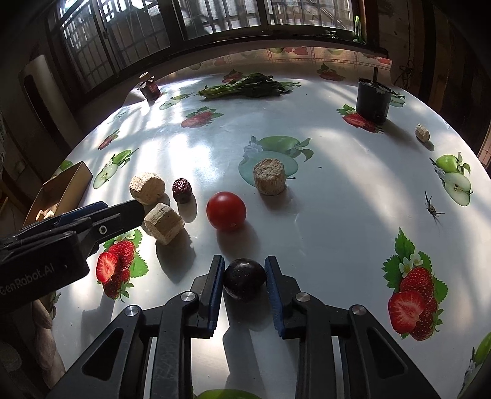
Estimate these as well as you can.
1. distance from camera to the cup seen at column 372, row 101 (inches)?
7.7 in
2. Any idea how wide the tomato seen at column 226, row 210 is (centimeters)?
3.1 cm
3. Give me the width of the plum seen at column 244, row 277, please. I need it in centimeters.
2.4 cm
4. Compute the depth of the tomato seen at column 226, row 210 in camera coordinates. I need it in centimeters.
13.4 cm
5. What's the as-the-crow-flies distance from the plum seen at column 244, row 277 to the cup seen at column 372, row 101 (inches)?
11.6 in
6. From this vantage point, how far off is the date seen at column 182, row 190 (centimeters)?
16.5 cm
